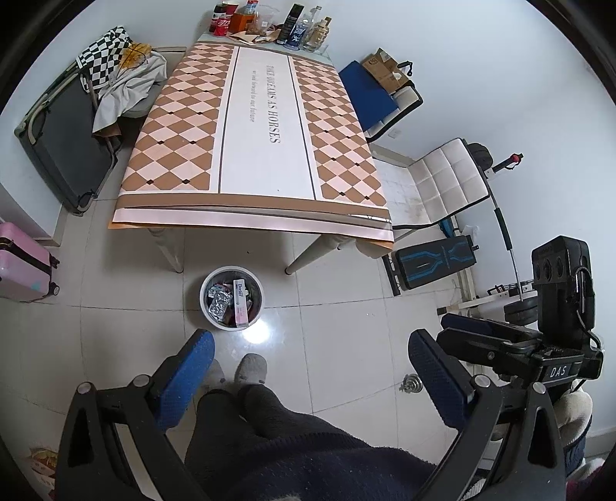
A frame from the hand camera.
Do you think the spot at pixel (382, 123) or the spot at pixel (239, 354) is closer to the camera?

The spot at pixel (239, 354).

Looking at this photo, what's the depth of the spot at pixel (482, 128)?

Around 135.6 cm.

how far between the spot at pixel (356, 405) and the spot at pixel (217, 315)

Around 88.2 cm.

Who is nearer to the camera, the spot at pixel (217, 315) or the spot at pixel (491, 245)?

The spot at pixel (217, 315).

